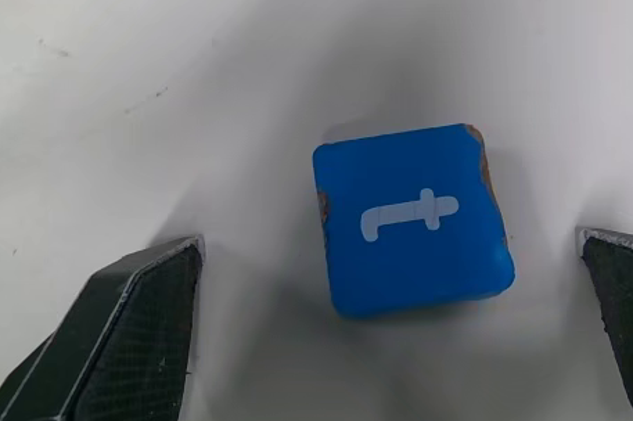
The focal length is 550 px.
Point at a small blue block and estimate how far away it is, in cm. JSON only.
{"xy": [414, 227], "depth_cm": 9.3}
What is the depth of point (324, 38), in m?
0.13
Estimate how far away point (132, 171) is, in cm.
11.9
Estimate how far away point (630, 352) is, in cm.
8.5
